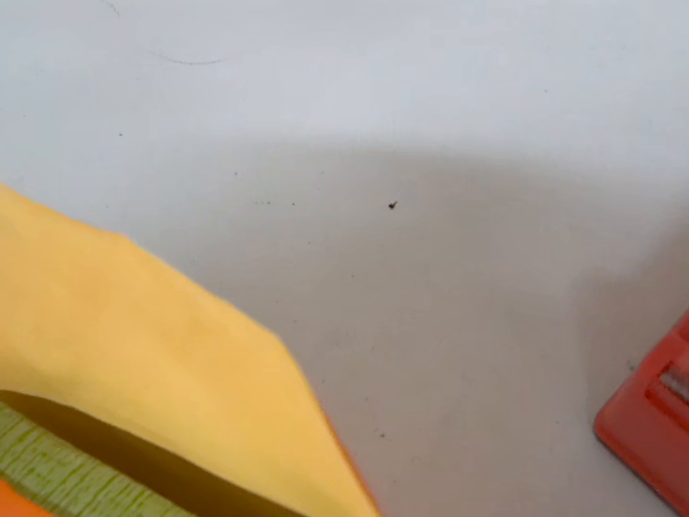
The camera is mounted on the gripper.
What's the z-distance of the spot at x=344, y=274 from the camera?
Approximately 28.7 cm.
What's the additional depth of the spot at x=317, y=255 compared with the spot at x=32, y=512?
Depth difference is 16.3 cm.
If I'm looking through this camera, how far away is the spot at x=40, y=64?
Around 44.9 cm.
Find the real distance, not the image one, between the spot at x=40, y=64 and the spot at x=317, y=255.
Close to 27.1 cm.
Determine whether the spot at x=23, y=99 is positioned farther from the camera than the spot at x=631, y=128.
Yes
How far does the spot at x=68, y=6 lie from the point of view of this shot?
Somewhere near 47.3 cm.
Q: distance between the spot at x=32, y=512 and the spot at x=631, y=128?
~26.1 cm
